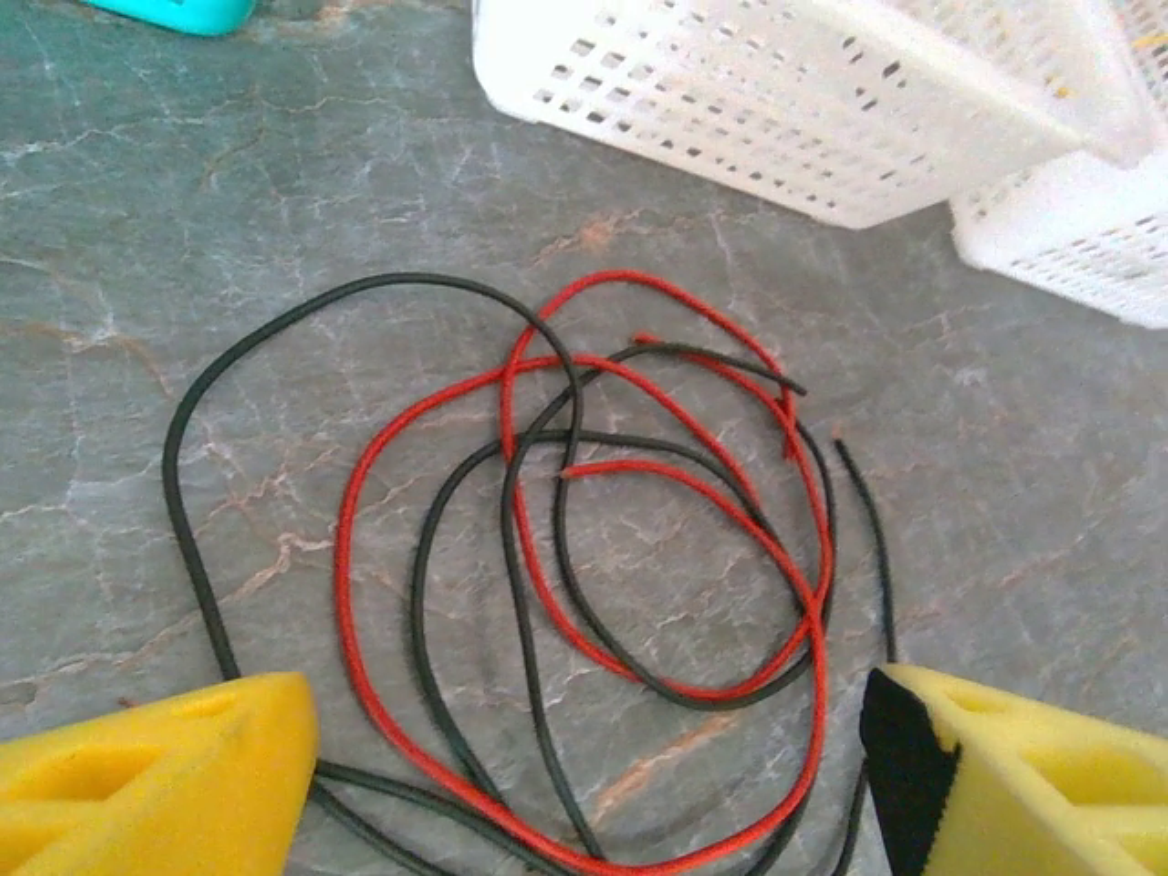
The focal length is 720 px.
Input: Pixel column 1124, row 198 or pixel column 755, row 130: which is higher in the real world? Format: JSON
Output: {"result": "pixel column 1124, row 198"}
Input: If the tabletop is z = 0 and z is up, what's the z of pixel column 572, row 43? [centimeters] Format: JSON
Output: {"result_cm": 4.9}
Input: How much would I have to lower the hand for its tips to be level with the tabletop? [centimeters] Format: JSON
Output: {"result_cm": 9.3}
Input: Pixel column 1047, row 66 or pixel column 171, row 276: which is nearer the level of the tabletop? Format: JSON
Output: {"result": "pixel column 171, row 276"}
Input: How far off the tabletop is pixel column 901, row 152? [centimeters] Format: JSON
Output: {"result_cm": 6.2}
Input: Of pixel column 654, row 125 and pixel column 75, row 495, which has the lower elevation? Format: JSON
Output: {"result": "pixel column 75, row 495"}
